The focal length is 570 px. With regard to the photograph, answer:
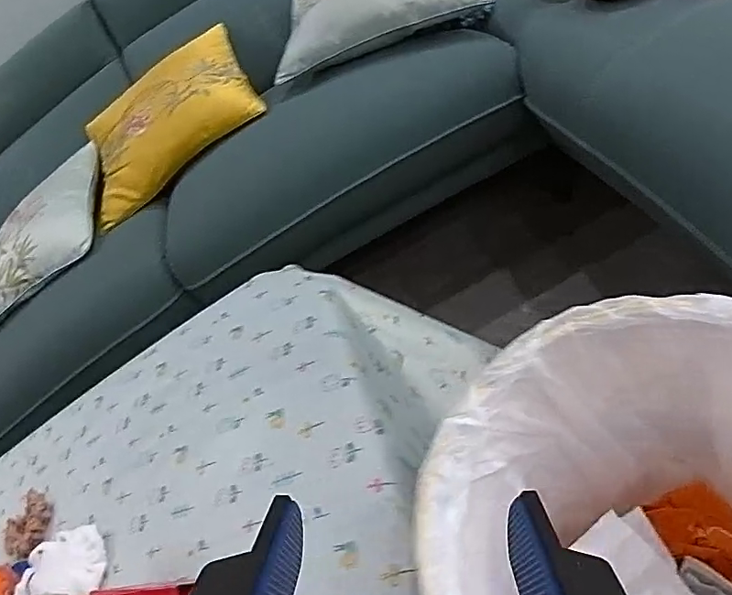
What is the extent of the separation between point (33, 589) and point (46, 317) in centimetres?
78.5

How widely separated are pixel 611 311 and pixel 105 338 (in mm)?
911

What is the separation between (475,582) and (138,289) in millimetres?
873

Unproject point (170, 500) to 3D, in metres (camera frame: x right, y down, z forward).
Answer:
(-0.159, 0.158, 0.417)

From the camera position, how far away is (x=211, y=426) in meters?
0.457

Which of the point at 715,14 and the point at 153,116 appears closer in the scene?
the point at 715,14

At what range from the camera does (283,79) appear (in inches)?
41.64

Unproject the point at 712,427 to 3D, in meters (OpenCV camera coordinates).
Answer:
(0.241, 0.085, 0.335)

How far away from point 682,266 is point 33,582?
1.026 metres

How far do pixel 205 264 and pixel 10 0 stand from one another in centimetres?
119.0

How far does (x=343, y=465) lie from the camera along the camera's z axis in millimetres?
361

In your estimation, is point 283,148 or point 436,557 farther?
point 283,148

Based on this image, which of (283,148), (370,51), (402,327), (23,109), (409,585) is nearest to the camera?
(409,585)

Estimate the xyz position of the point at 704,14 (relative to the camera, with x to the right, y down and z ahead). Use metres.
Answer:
(0.462, -0.421, 0.627)

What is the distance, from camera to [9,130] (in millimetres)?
1354

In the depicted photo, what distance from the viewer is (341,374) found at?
1.397 feet

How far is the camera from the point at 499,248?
45.19 inches

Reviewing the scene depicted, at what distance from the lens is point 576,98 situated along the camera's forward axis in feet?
2.427

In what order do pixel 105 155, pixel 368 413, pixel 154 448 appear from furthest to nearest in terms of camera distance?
pixel 105 155 → pixel 154 448 → pixel 368 413

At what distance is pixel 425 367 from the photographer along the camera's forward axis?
569 mm

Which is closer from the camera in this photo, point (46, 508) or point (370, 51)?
point (46, 508)

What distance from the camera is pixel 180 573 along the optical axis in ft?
1.177

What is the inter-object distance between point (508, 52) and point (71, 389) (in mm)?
1017
